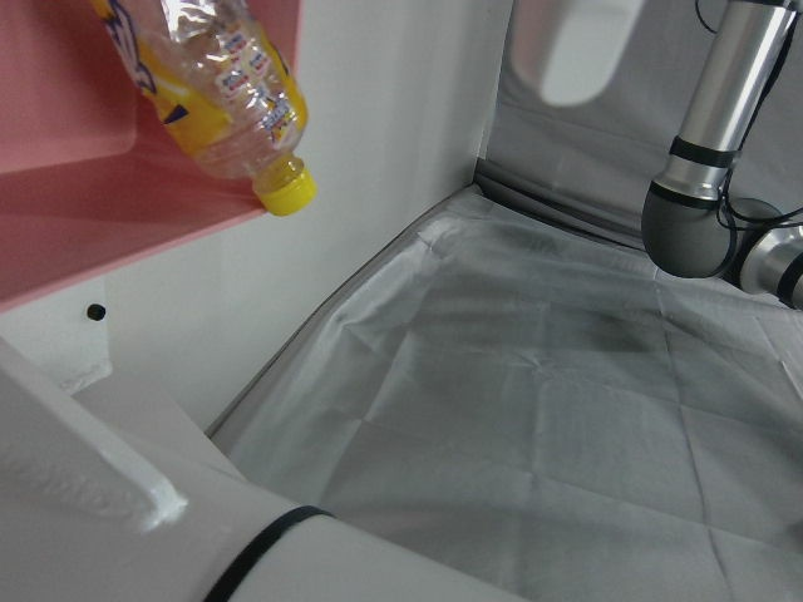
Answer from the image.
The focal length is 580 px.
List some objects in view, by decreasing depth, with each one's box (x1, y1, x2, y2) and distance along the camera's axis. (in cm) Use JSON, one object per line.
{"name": "pink storage bin", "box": [0, 0, 301, 311], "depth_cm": 31.2}
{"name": "clear plastic bottle", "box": [92, 0, 316, 214], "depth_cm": 26.1}

